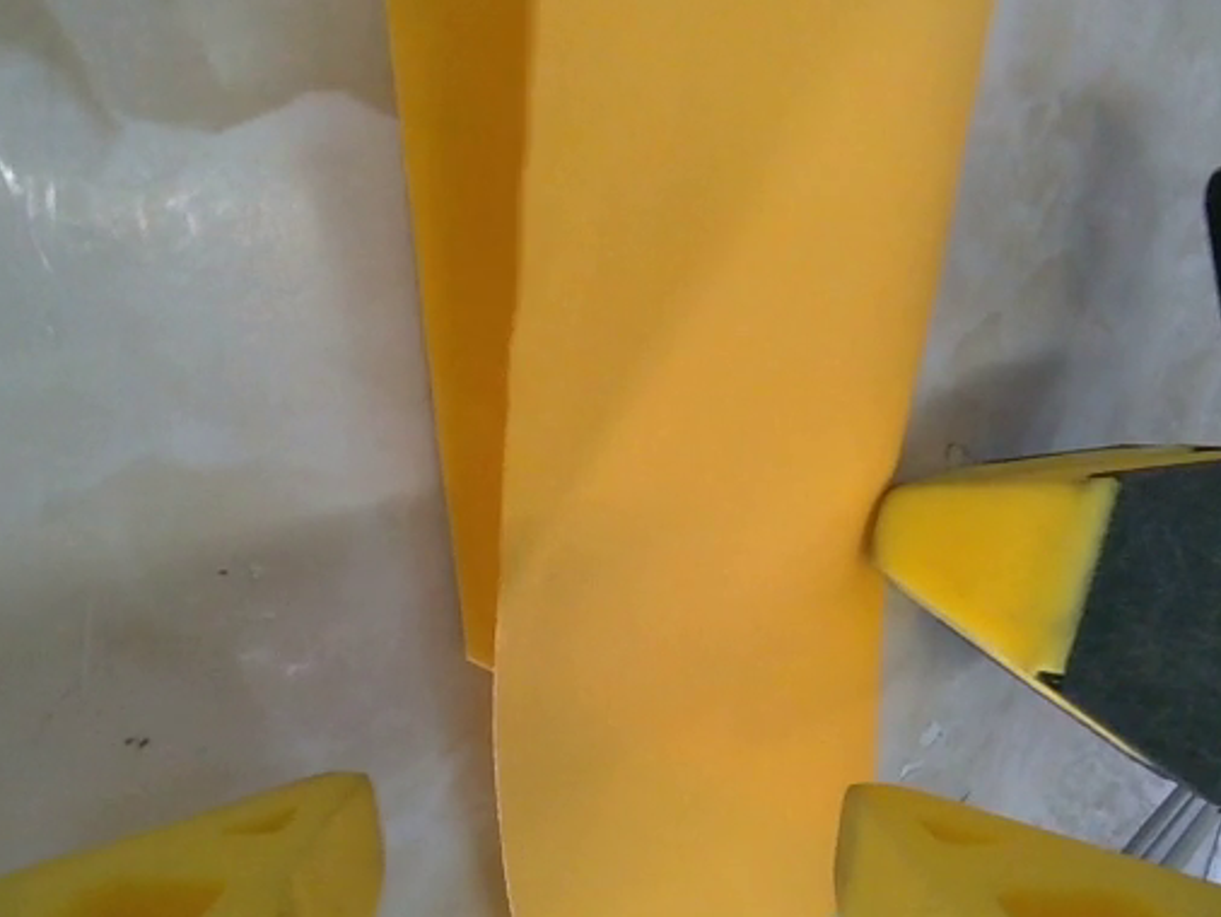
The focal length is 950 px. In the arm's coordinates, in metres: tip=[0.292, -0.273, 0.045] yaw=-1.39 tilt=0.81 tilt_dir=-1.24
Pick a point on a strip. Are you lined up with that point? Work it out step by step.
Strip: pixel (715, 450)
Where the gripper would land if lowered vertically: (428, 707)
Error right in the picture ≈ 0.049 m
Error up in the picture ≈ 0.023 m
Picture right, in the arm's axes = (cos(yaw), sin(yaw)) = (cos(-1.39), sin(-1.39)) = (0.180, -0.984)
Picture up, in the arm's axes = (-sin(yaw), cos(yaw)) = (0.984, 0.180)
Move = error right · picture right + error up · picture up = 0.049 · (0.180, -0.984) + 0.023 · (0.984, 0.180) = (0.031, -0.044) m
Goal = tip + move = (0.292, -0.273) + (0.031, -0.044) = (0.323, -0.317) m
Distance to move = √(0.031² + (-0.044)²) = 0.054 m
Lined up (within 0.02 m)? 0.054 ≥ 0.02, so no
